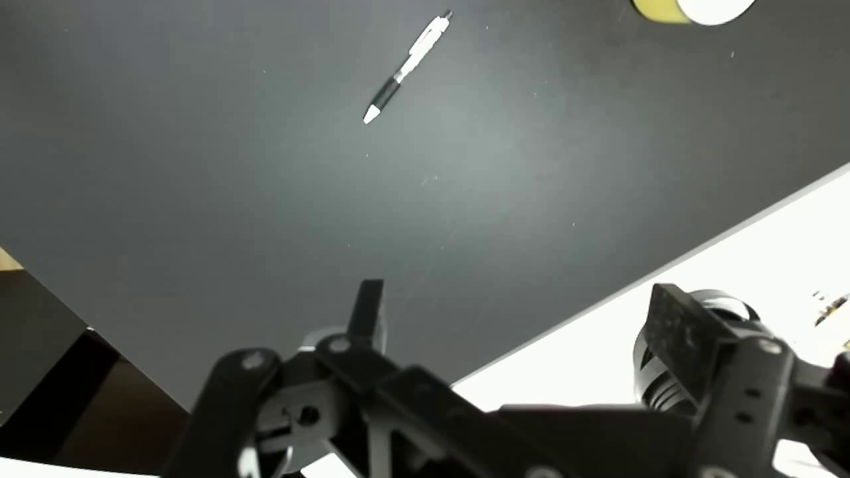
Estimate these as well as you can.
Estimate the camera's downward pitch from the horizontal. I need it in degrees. 64 deg
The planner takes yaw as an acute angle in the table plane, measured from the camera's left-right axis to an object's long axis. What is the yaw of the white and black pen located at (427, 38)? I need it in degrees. 49 deg
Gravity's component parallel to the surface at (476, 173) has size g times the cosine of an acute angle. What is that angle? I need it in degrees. 90 deg
